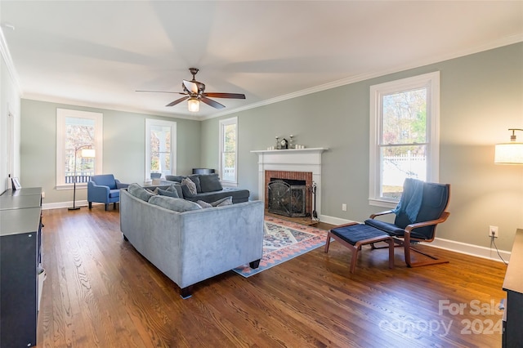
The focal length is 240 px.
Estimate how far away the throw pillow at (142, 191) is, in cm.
319.7
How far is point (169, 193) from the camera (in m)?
3.555
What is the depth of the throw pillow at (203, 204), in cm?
278.5
